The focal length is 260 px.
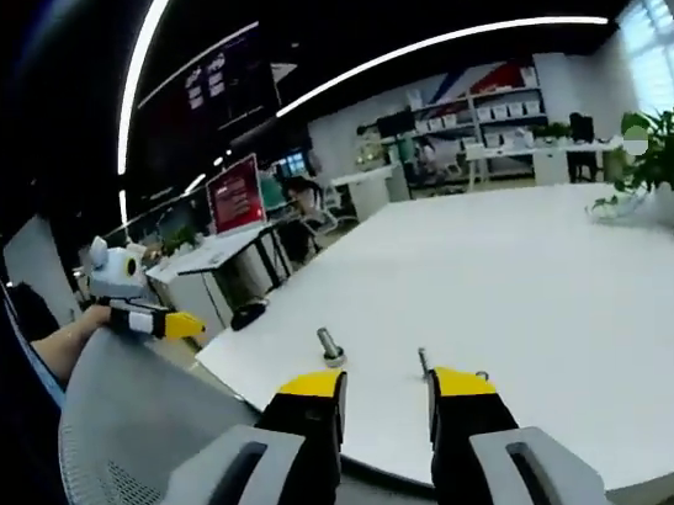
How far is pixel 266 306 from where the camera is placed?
0.724 m

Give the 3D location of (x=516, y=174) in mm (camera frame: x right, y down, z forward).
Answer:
(3482, -1590, 4071)

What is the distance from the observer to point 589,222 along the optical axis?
47.7cm

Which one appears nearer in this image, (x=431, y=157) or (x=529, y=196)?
(x=529, y=196)

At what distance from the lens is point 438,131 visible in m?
5.061

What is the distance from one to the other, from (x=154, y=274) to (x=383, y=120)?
4.154 m

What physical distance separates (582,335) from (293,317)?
594 millimetres

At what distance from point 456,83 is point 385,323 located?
6.022 metres

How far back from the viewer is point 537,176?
2.240 metres

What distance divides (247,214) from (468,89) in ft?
18.669

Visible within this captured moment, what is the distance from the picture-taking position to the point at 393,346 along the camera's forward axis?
40.2 centimetres

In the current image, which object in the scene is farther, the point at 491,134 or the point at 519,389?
the point at 491,134

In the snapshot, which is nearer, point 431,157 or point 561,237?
point 561,237

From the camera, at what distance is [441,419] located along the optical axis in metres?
0.065

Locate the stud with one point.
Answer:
(330, 346)

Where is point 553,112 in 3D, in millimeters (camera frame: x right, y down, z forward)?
(4165, -2884, 3249)

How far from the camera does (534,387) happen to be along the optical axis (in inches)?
8.59

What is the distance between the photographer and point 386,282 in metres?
0.617
